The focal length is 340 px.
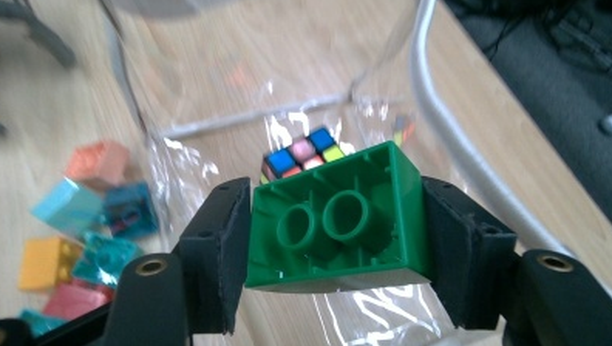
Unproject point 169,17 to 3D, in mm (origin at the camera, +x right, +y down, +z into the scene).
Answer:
(-60, -68, 147)

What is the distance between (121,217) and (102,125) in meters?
0.096

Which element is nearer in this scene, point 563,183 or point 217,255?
point 217,255

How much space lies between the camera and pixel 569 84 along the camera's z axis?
1.396 meters

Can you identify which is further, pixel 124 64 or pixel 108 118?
pixel 108 118

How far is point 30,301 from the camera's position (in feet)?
0.746

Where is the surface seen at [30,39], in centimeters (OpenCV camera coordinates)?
(-26.0, -12.6, 31.4)

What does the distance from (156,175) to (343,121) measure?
0.583 feet

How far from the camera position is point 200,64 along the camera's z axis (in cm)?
33.3

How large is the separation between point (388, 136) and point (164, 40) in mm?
245

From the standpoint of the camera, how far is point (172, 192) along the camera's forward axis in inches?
10.81

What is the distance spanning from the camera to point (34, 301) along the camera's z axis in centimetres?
22.8

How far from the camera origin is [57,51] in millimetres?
292

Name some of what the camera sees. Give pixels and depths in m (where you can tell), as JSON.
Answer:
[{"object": "green brick", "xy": [336, 223]}, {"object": "multicoloured puzzle cube", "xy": [302, 155], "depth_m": 0.244}]

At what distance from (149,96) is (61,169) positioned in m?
0.095

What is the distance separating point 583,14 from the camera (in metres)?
1.597

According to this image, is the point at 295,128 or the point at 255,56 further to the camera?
the point at 255,56

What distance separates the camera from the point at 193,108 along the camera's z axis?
0.309 m
